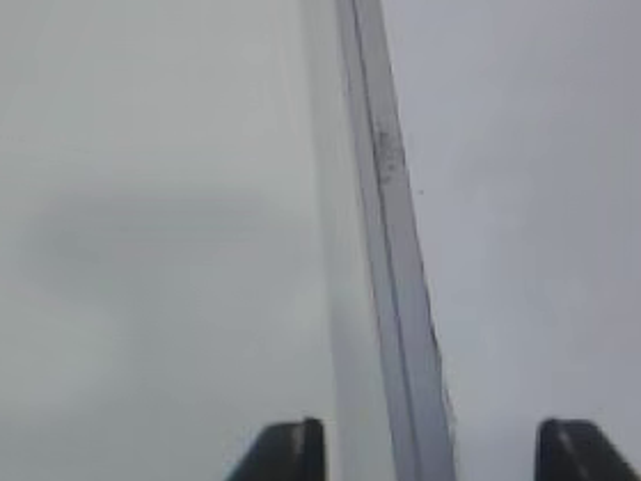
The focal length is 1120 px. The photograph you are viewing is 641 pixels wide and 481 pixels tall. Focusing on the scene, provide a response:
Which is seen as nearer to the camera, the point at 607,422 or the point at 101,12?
the point at 607,422

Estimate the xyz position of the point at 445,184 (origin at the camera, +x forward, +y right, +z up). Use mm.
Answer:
(416, 47, 21)

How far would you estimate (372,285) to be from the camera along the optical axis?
394 mm

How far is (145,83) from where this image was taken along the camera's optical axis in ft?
1.52

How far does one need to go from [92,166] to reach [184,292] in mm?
70

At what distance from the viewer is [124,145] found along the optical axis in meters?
0.45

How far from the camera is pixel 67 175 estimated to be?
437 millimetres

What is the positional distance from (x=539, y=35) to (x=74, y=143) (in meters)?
0.19

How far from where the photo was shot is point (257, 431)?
364 millimetres

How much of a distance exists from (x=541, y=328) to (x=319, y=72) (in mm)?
153

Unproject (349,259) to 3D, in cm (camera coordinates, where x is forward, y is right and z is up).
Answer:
(40.5, 1.0, -0.7)

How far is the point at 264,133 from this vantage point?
445mm

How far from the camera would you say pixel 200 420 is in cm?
36.9

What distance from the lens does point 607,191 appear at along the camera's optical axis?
40.8 centimetres

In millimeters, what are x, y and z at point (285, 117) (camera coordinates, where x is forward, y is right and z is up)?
(450, -14, 49)

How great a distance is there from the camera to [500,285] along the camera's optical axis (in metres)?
0.39

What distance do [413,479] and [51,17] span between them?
26.6 cm

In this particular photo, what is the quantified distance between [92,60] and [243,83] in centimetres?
6.5

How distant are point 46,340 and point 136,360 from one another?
0.03 meters
